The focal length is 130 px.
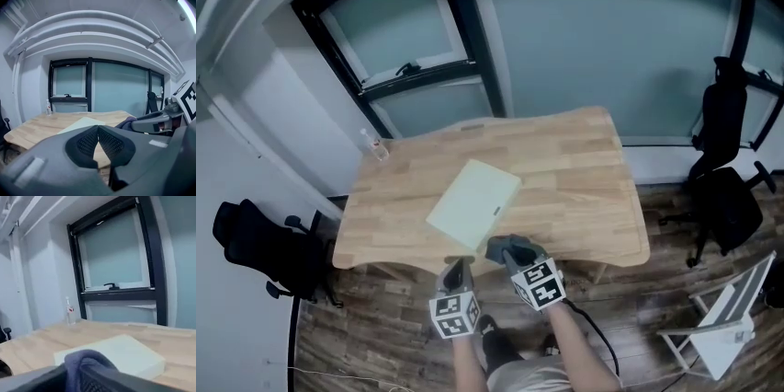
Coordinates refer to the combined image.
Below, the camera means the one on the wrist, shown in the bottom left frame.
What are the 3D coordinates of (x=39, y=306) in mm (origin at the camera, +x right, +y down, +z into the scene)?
(-845, 180, 1770)

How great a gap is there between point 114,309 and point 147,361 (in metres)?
1.030

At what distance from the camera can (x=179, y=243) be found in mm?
952

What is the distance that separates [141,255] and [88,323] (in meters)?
0.748

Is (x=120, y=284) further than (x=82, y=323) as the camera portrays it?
Yes

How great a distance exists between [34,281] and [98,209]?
1275 millimetres

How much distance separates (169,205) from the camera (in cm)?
92.2

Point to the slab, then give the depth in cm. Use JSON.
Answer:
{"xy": [114, 352], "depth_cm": 45.2}

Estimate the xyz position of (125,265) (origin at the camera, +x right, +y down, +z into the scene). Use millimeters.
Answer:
(265, -279, 1268)

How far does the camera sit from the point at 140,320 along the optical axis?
4.087 feet

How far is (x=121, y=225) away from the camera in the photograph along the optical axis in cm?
120.3

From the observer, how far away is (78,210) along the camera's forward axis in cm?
121.2

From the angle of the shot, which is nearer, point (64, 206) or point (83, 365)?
point (83, 365)

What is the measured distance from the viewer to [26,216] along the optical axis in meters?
1.371

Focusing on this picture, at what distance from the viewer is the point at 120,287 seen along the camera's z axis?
1.335 meters

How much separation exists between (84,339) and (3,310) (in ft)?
5.736

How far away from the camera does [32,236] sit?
1.596 m

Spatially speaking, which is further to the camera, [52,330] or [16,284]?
[16,284]
